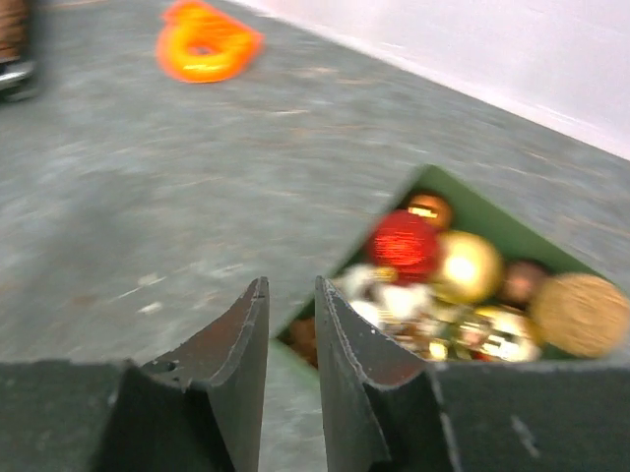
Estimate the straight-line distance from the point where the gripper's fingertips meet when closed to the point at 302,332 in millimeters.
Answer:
167

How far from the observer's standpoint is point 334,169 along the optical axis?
1.342 ft

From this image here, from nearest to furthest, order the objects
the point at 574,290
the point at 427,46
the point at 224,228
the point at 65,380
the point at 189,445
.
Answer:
the point at 65,380, the point at 189,445, the point at 574,290, the point at 224,228, the point at 427,46

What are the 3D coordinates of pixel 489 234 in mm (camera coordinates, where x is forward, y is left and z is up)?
(363, -146, 1)

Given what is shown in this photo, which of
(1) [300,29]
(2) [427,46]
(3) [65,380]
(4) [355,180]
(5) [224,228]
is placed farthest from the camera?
(1) [300,29]

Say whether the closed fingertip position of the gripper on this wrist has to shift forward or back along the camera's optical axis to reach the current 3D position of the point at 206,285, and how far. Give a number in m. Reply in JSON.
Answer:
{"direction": "forward", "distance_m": 0.201}

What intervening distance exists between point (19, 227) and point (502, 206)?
1.436ft

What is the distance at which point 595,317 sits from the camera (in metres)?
0.28

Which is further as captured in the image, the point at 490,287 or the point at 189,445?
the point at 490,287

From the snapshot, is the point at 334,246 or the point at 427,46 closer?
the point at 334,246

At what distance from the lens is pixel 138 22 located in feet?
1.55

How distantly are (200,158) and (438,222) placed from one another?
0.737 feet

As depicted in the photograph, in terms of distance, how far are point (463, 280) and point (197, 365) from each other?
0.28 m

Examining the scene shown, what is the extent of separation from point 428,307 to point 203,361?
0.905ft

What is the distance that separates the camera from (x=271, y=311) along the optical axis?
0.34 metres

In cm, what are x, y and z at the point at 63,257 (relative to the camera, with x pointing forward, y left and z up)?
(34.9, 21.3, -1.8)

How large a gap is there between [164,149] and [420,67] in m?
0.29

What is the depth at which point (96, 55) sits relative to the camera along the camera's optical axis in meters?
0.45

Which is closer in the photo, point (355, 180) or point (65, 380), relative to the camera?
point (65, 380)

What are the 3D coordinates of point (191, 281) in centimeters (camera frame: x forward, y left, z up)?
(35.0, 10.3, -3.8)

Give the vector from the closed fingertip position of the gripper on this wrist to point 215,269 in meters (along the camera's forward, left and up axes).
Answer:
(0.207, 0.077, -0.011)

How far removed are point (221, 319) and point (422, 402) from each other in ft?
0.23

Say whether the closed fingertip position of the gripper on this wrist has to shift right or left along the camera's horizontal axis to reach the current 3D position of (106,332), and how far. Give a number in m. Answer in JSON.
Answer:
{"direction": "left", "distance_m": 0.156}

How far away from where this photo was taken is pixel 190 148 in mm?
405

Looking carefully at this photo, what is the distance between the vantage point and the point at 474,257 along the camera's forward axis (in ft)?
1.06

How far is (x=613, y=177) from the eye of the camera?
43.4 centimetres

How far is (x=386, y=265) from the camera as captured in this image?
0.30 meters
